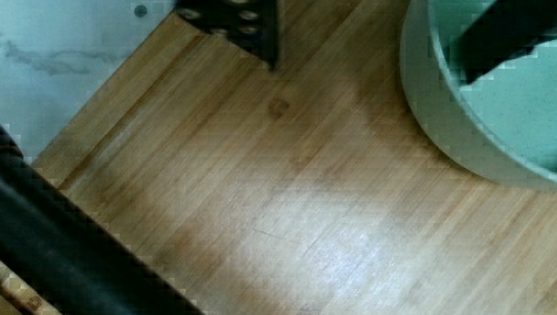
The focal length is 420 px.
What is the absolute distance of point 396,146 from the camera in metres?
0.182

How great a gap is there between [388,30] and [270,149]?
7.4cm

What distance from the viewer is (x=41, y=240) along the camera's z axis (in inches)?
4.20

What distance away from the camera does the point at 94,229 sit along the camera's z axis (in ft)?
0.374

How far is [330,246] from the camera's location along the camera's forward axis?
17.7 centimetres

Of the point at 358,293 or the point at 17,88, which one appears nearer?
the point at 358,293

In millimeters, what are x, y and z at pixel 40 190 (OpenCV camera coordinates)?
(-62, 9, 113)

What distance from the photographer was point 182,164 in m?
0.179

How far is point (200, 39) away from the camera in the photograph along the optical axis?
18.4cm

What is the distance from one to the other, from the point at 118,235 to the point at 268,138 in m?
0.073

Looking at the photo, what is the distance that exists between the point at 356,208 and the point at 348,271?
2.6cm

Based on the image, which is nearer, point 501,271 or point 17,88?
point 501,271

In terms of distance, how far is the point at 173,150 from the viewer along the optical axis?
0.180 meters

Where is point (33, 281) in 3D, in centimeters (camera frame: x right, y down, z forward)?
(-6.1, 3.1, 10.7)

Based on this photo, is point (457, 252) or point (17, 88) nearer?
point (457, 252)

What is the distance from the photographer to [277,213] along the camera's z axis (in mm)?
178

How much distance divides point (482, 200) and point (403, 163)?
36 mm

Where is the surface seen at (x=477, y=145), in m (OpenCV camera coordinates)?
(0.063, -0.004, 0.133)

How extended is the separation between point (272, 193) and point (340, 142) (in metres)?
0.036

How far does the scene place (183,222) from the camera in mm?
177

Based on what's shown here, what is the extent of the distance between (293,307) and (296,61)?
0.104m
